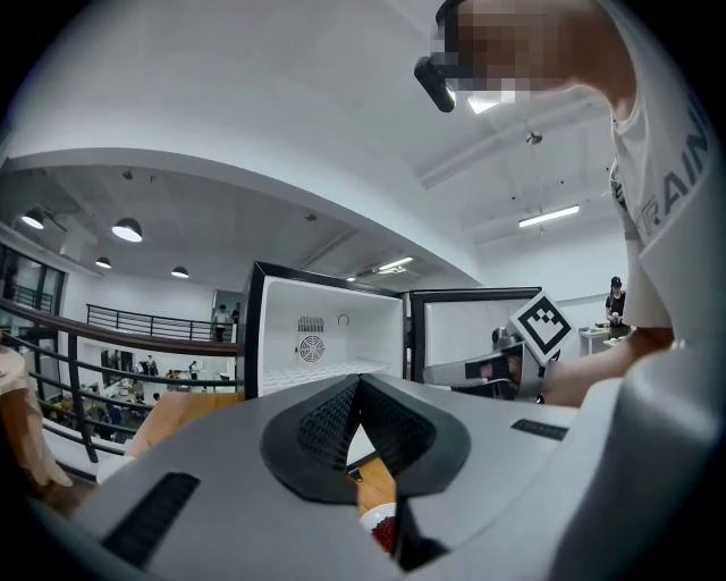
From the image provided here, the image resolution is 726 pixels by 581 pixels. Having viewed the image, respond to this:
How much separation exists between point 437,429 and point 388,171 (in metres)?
2.634

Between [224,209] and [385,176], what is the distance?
272.1cm

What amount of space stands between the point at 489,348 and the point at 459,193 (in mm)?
3422

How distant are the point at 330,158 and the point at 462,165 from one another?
2056 mm

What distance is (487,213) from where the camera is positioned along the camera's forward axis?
310.3 cm

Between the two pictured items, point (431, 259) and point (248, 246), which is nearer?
point (431, 259)

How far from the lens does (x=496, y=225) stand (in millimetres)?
3369

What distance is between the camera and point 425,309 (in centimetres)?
45.2

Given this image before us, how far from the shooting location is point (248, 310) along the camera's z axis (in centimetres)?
24.2

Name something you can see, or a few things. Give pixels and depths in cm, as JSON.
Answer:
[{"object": "fridge", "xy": [323, 340], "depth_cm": 54.3}]

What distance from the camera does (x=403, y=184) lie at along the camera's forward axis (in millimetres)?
2234

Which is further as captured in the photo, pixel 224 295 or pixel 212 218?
pixel 224 295

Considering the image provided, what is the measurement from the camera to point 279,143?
44.79 inches

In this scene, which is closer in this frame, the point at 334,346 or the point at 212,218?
the point at 334,346

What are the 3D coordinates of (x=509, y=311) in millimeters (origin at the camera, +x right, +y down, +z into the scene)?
(425, 63, 391)

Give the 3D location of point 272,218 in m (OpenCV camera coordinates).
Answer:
(-1.585, -1.308, 2.842)

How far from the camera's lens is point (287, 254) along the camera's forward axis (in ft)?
14.063

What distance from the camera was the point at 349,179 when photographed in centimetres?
159.5
